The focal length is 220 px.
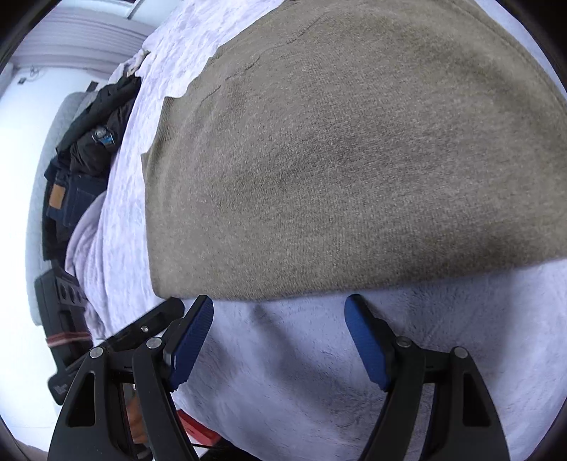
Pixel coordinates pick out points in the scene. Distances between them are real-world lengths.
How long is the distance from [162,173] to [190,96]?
0.119 metres

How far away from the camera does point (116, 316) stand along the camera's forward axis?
49.6cm

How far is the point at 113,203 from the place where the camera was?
0.515 m

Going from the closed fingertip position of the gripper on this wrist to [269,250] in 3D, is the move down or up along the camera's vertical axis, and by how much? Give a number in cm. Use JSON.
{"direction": "up", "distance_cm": 3.1}

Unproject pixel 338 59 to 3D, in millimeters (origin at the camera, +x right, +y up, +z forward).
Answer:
(45, 135, 114)

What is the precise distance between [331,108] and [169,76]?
421mm

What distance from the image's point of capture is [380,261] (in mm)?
99

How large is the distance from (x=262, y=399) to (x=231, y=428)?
100 millimetres

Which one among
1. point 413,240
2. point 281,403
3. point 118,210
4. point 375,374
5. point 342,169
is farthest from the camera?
point 118,210

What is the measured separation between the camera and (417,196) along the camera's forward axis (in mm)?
88

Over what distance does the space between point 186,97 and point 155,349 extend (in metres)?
0.319

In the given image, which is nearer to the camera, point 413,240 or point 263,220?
point 413,240

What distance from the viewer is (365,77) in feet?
0.338

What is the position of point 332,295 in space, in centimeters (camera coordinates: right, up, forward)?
(3.0, -2.9, 11.4)

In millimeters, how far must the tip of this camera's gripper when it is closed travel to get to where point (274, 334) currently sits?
27

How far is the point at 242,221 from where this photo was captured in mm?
158

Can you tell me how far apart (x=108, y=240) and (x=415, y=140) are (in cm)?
75.3

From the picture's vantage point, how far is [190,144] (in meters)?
0.224

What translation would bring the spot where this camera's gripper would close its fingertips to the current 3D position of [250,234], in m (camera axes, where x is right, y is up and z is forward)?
(-0.020, 0.042, 0.023)

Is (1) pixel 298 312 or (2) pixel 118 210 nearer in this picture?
(1) pixel 298 312

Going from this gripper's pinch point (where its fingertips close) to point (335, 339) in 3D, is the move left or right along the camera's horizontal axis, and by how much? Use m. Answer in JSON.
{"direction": "right", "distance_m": 0.031}

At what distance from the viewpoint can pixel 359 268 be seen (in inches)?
4.15

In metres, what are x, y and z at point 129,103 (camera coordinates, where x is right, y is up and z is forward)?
(-0.491, 0.461, 0.486)

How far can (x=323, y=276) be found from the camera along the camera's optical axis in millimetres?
117

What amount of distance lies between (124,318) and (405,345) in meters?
0.585

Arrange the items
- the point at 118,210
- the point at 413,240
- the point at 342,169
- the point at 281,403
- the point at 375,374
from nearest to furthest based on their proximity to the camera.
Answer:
the point at 375,374, the point at 413,240, the point at 342,169, the point at 281,403, the point at 118,210
